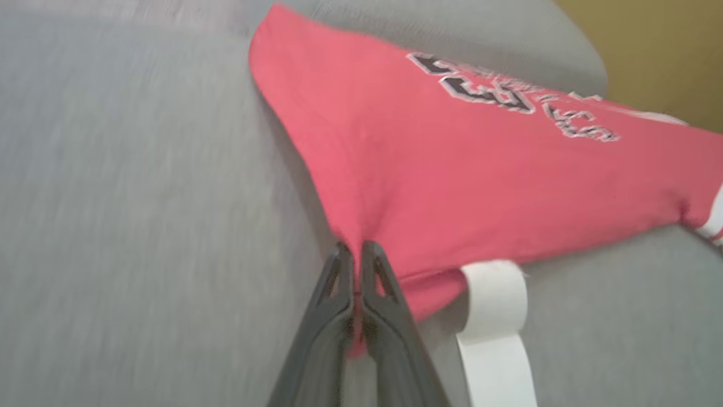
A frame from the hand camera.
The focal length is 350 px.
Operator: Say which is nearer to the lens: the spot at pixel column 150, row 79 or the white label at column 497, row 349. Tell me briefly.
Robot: The white label at column 497, row 349 is the nearer one.
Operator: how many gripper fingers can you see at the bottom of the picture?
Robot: two fingers
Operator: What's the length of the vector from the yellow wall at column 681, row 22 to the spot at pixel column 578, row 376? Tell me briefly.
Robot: Close to 684 millimetres.
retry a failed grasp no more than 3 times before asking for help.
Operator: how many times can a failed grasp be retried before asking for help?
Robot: 3 times
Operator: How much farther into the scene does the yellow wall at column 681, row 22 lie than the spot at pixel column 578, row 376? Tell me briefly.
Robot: By about 406 millimetres.
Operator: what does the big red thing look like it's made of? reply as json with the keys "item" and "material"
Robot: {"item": "big red thing", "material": "fabric"}
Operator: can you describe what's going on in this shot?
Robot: a dark gripper is pinching the edge of a red piece of clothing with black and white lettering on it. the clothing is spread over a grey surface, with a curled white strip beside the gripper. there's a yellowish-brown area in the top right corner.
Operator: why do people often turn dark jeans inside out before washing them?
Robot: it helps keep the colour from fading on the outside.
